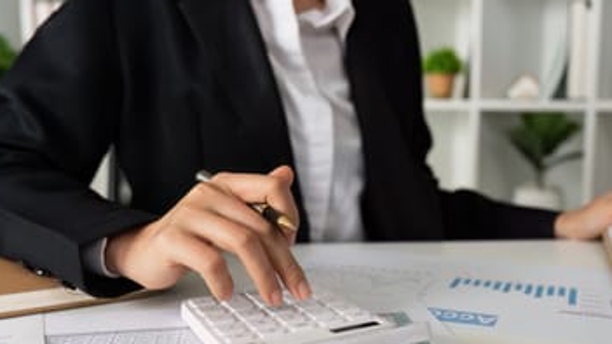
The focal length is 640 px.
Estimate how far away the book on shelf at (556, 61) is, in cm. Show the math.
Edge pixels: (567, 31), (543, 98)
Physical size ≈ 20.1 cm
Size in the image = √((567 - 543)² + (98 - 31)²) = 71 px
Distance = focal length × physical size / size in the image = 640 × 20.1 / 71 = 181.2 cm
